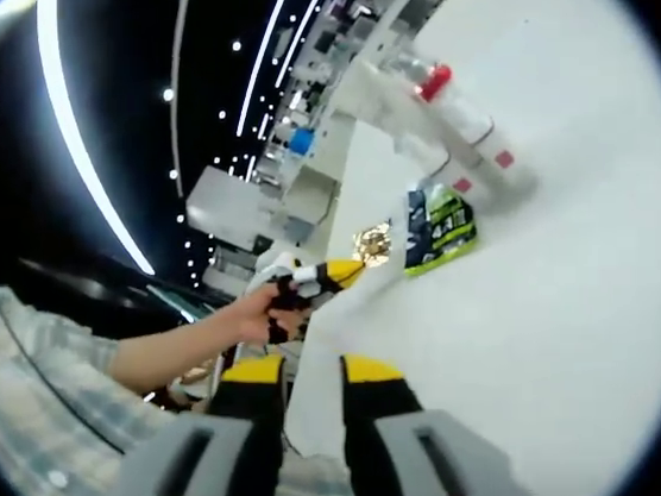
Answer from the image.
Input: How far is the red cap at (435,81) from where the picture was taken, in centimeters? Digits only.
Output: 14.7
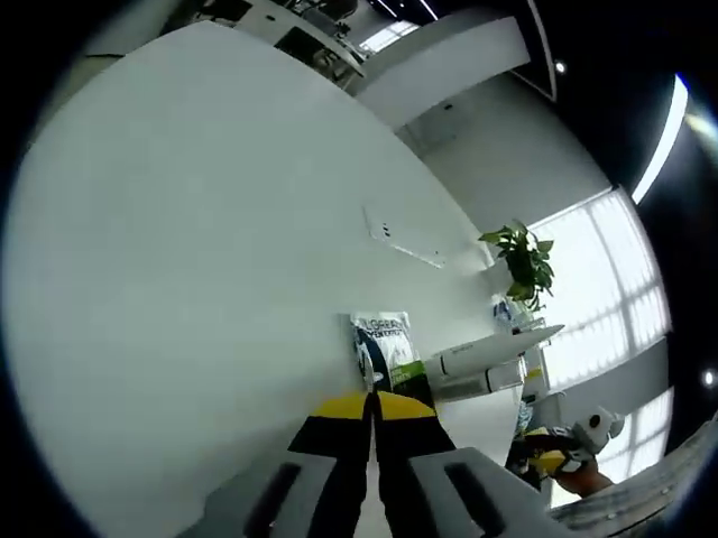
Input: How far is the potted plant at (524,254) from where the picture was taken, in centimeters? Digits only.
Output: 85.2
